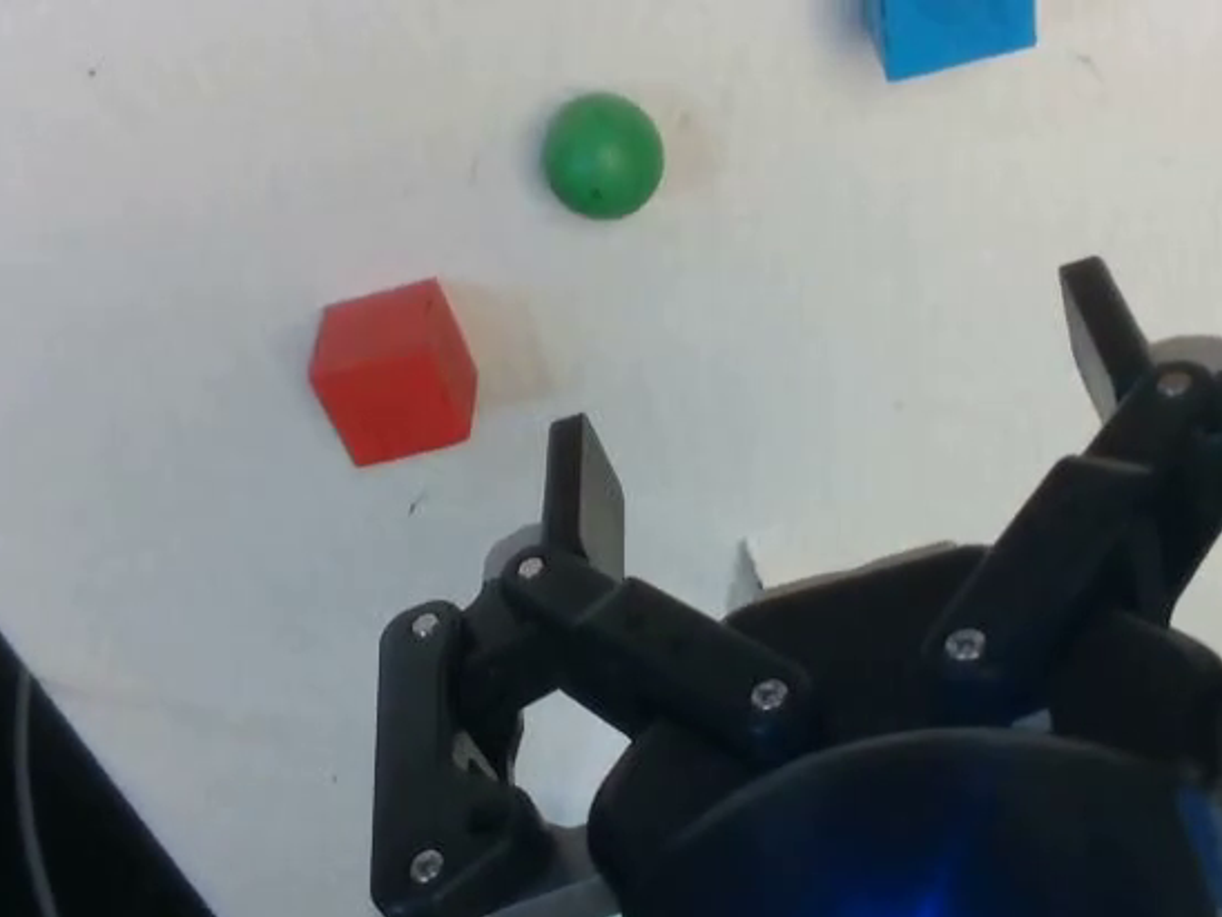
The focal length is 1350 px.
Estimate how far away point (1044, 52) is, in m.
0.497
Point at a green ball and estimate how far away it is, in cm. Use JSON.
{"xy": [600, 143], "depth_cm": 47.7}
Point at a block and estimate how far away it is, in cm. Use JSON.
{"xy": [393, 369], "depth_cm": 52.1}
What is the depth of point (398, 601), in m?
0.677
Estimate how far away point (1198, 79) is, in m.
0.506
